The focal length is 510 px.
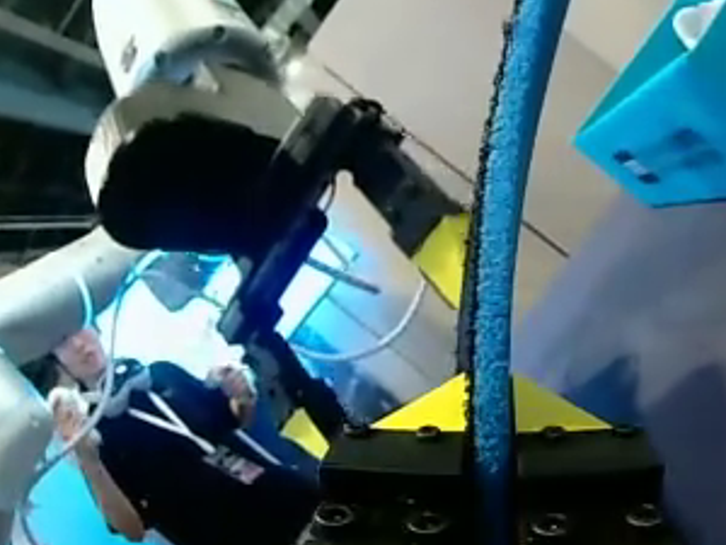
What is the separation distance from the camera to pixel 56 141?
452.8cm

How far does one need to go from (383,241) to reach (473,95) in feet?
2.171

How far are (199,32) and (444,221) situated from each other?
0.172m

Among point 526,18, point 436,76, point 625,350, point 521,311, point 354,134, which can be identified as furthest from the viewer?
point 521,311

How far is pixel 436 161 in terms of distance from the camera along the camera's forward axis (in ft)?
6.243

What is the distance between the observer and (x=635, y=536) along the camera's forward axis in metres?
0.062

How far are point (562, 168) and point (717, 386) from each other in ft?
5.364

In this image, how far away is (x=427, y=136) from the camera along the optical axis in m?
1.888

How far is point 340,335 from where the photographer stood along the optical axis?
6.690 ft

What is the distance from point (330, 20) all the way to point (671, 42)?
159.2 centimetres

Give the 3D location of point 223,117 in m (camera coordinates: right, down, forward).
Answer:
(-0.057, -0.058, 0.191)

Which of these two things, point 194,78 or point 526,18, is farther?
point 194,78

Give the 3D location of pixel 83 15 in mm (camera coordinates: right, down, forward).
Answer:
(-2917, -2252, 4007)

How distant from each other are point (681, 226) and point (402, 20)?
5.294ft

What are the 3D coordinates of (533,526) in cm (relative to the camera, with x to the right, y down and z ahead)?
(2.3, 4.0, 6.8)

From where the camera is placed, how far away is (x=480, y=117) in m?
1.789

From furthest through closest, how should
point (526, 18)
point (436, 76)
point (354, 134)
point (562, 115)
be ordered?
point (436, 76) → point (562, 115) → point (354, 134) → point (526, 18)

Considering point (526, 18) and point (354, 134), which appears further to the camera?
point (354, 134)

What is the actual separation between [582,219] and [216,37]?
1780 mm

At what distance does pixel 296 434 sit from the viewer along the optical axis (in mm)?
217

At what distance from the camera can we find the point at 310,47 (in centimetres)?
194.8

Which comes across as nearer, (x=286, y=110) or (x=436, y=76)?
(x=286, y=110)

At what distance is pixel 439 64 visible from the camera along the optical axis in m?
1.778
